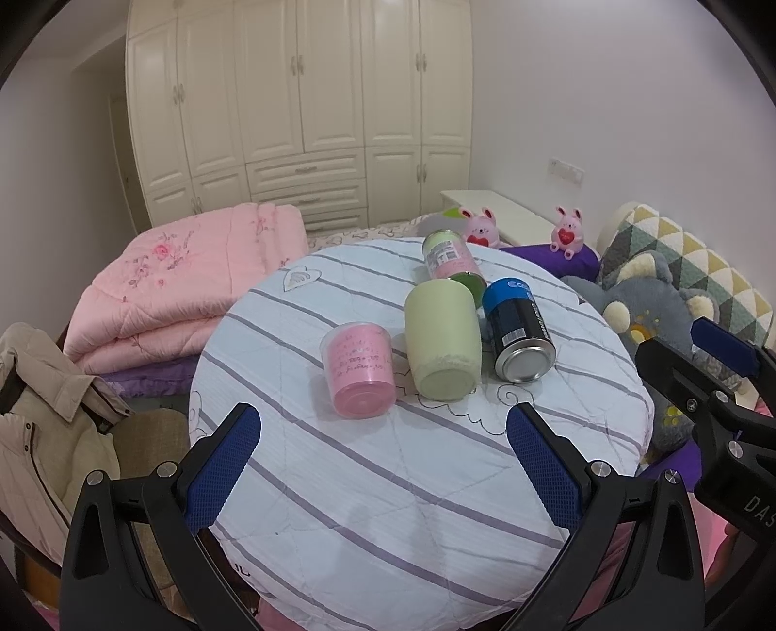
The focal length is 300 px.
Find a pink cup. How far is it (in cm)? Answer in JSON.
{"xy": [358, 372], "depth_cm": 24.0}
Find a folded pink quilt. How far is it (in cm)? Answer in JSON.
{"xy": [185, 287], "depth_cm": 75.2}
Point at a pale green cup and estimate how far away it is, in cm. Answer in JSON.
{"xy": [443, 340], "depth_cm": 25.5}
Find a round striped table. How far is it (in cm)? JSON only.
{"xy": [388, 486], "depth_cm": 20.9}
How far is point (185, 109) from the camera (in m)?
1.240
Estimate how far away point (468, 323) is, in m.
0.272
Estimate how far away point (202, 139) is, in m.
1.414
